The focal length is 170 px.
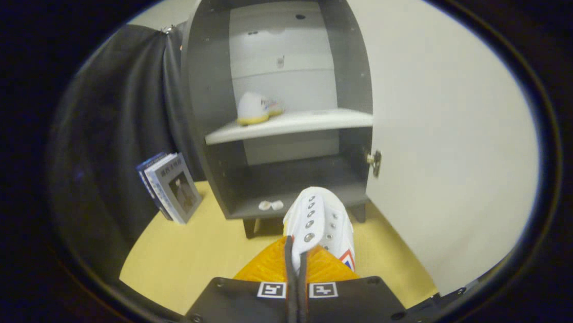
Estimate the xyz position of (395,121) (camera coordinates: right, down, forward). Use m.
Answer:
(0.174, -0.078, 0.224)

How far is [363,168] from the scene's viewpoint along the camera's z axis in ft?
1.248

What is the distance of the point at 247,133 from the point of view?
0.288 meters

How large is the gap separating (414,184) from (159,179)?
630 mm

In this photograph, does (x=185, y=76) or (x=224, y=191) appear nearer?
(x=185, y=76)

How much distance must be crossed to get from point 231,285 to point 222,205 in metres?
0.291

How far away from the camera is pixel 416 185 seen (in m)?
0.190

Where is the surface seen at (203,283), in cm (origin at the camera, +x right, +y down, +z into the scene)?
(-21.0, 33.0, 26.0)

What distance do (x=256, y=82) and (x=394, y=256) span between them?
27.01 inches

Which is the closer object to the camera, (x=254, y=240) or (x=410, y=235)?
(x=410, y=235)

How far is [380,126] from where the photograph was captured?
0.272 m

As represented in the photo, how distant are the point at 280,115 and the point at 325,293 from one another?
438 mm

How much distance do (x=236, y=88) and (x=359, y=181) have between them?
0.501 meters

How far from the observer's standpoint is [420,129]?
170mm

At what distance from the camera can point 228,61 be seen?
431 mm

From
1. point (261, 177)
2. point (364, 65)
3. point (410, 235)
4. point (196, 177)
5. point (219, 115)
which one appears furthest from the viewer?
point (196, 177)

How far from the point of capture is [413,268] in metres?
0.212

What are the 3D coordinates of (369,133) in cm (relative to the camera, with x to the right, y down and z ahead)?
(17.4, -7.1, 32.4)

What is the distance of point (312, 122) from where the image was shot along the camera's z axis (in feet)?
0.937

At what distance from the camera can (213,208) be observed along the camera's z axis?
57.4cm

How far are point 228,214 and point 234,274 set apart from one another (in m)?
0.174

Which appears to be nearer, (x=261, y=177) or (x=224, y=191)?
(x=224, y=191)

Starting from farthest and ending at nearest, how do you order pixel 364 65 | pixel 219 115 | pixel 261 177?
pixel 261 177
pixel 219 115
pixel 364 65
